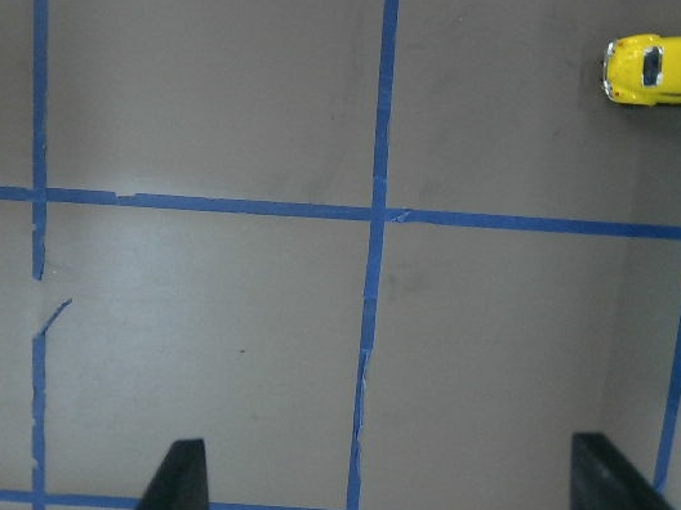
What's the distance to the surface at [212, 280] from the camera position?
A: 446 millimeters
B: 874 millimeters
A
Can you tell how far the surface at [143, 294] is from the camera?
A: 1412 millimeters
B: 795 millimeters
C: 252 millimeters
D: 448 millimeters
D
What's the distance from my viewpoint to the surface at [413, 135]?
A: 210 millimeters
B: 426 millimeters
B
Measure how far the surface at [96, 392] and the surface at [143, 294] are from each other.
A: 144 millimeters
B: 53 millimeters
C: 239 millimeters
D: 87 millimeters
D
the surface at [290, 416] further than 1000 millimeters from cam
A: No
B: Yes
A
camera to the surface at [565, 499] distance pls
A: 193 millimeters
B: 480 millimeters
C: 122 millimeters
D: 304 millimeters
B
